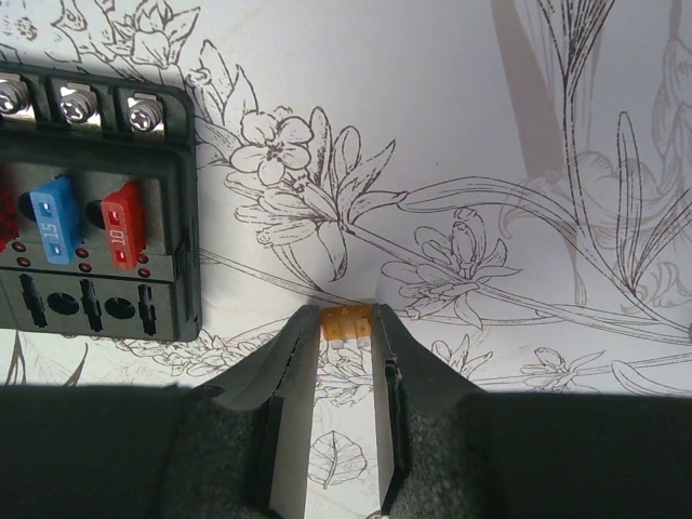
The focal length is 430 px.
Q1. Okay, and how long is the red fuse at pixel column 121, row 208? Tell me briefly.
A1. Best guess, 0.019 m.

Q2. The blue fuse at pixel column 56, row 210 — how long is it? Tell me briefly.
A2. 0.019 m, roughly.

